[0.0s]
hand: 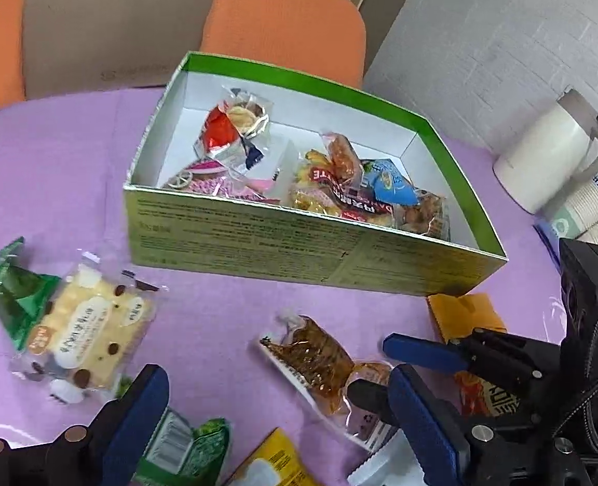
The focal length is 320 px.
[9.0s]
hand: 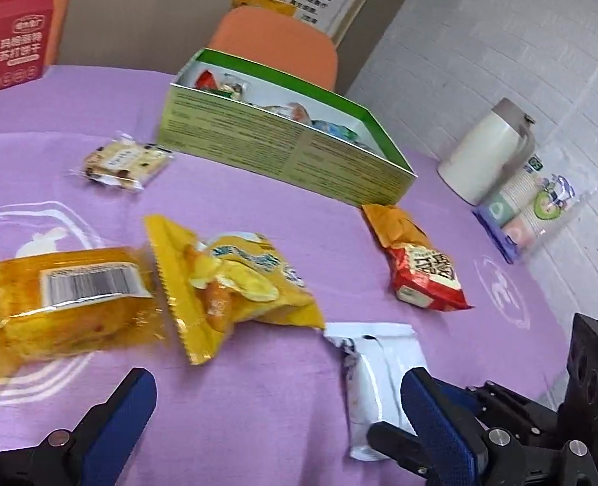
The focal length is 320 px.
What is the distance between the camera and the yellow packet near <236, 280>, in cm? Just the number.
15.0
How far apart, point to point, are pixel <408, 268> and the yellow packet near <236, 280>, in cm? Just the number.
18.9
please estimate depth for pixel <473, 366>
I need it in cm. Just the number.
27.7
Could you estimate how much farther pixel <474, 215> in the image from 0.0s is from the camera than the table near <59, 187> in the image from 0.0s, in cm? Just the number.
6.9
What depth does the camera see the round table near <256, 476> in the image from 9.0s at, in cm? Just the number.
13.1
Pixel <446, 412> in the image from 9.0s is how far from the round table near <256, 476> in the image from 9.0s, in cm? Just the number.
11.1
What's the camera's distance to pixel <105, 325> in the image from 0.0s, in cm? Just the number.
14.6
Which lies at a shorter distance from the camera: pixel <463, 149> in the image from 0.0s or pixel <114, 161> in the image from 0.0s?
pixel <114, 161> in the image from 0.0s
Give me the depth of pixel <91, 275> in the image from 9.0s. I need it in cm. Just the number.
12.6
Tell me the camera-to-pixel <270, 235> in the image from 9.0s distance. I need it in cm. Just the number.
26.8
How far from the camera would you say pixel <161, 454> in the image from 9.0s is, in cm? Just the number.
11.9
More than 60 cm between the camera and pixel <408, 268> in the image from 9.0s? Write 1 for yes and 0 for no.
0
